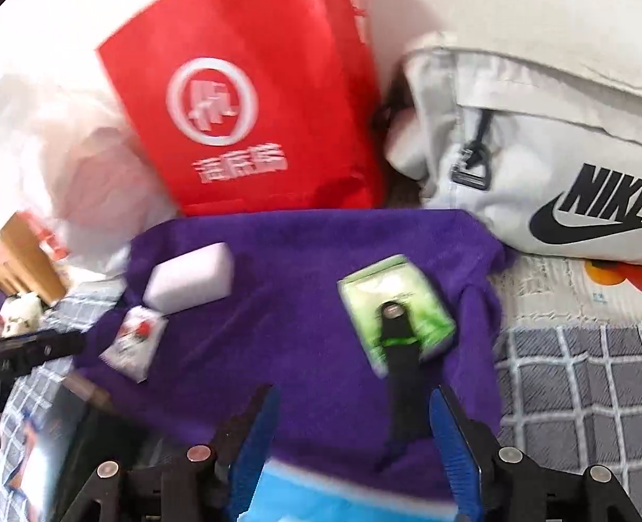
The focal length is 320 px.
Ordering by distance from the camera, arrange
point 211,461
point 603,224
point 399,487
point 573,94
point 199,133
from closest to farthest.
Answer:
1. point 211,461
2. point 399,487
3. point 573,94
4. point 603,224
5. point 199,133

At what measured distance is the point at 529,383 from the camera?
162mm

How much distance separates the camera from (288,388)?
8.18 inches

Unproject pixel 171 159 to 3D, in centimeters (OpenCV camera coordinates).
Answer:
(-15.5, -10.9, 30.1)

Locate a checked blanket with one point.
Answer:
(638, 397)

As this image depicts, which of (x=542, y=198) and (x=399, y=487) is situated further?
(x=542, y=198)

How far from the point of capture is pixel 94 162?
0.969 feet

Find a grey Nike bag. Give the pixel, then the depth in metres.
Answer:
(585,171), 0.169 metres

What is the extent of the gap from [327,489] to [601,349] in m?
0.208

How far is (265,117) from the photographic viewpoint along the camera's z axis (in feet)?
0.798

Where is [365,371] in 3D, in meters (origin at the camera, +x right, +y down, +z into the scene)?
(0.029, 0.072, 0.201)

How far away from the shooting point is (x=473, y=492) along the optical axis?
0.188 feet

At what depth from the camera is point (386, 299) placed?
21.1 cm

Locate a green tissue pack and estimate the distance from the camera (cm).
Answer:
(375, 287), 22.0 cm

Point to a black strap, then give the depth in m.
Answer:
[404, 392], 0.167 m

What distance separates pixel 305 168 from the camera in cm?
27.2

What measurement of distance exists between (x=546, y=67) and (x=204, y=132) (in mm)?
279

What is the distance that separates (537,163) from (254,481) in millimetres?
246

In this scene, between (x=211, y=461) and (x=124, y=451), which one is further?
(x=124, y=451)

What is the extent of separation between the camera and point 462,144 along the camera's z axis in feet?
0.727
